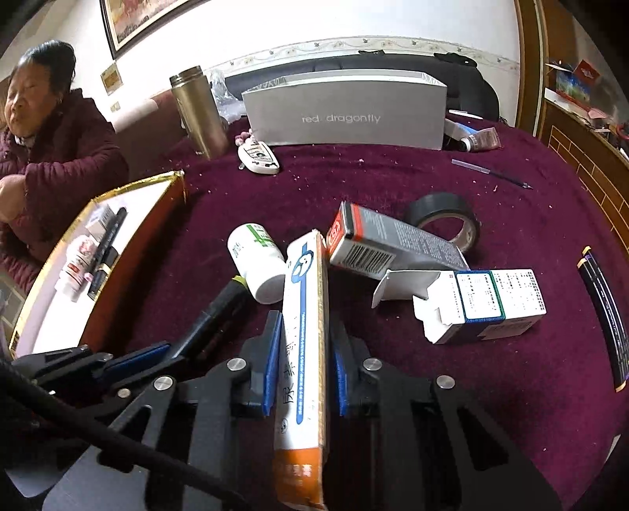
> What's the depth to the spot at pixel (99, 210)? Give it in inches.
approximately 11.0 inches
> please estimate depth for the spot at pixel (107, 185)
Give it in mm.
approximately 345 millimeters
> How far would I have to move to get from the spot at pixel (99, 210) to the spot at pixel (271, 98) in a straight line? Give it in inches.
approximately 12.5 inches
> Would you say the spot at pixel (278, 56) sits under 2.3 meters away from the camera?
yes
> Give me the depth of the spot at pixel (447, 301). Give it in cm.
approximately 10.9 centimeters
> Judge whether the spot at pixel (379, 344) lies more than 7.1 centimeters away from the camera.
yes
